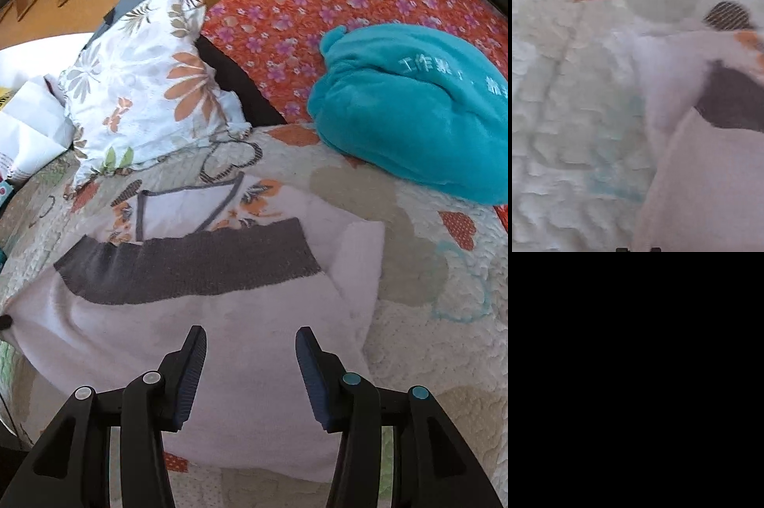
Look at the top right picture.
The spot at pixel <705, 8> and the spot at pixel <519, 247> differ in depth, and the closer of them is the spot at pixel <519, 247>.
From the look of it, the spot at pixel <602, 111> is twenty-two centimetres from the camera.
From the camera's viewpoint, the farther of the spot at pixel <599, 228> and the spot at pixel <546, 12> is the spot at pixel <546, 12>.
The depth of the spot at pixel <604, 108> is twenty-two centimetres.
The camera sees the spot at pixel <607, 30> at a depth of twenty-seven centimetres.
